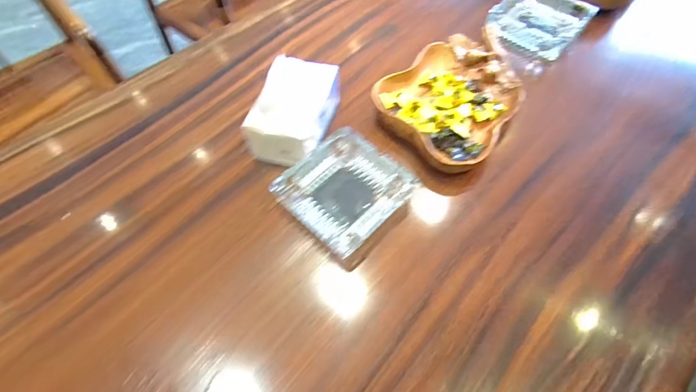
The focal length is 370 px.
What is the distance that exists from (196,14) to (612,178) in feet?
4.50

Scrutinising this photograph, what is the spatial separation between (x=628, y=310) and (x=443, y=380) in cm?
25.1

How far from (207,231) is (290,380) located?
9.14 inches

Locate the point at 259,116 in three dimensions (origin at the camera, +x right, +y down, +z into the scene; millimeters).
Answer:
(-120, -108, 506)

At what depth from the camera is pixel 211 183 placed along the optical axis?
1.909 ft

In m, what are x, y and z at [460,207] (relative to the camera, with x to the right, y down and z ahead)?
(0.162, 0.017, 0.538)

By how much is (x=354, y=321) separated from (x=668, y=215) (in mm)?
461

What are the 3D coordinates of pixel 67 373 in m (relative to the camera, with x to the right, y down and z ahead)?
(-0.336, 0.212, 0.445)

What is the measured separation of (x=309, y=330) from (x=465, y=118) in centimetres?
37.5

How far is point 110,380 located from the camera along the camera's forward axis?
43.3cm

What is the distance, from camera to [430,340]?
1.449ft

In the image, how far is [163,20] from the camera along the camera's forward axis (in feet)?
4.28

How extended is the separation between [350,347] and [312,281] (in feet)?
0.31

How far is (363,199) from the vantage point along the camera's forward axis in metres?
0.54

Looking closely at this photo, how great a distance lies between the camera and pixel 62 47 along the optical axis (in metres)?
1.23

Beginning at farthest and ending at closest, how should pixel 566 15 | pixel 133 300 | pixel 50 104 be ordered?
pixel 50 104, pixel 566 15, pixel 133 300

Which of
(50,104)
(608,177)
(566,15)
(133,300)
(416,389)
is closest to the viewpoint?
(416,389)

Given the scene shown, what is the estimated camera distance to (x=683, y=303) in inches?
18.33

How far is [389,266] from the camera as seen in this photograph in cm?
49.7

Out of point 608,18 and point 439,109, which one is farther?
point 608,18

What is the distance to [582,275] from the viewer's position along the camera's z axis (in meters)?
0.48

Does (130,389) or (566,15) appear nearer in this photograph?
(130,389)

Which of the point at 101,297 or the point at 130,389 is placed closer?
the point at 130,389
